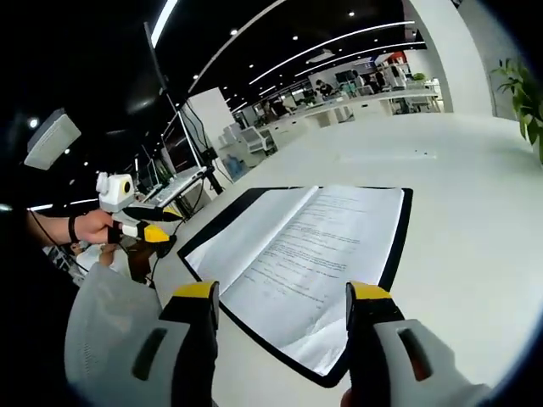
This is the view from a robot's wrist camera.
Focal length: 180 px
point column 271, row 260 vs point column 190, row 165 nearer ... point column 271, row 260
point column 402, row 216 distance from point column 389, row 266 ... 9cm
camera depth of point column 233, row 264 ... 29cm
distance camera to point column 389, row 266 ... 17cm
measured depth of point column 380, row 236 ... 21cm
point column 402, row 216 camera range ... 22cm
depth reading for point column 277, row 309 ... 18cm
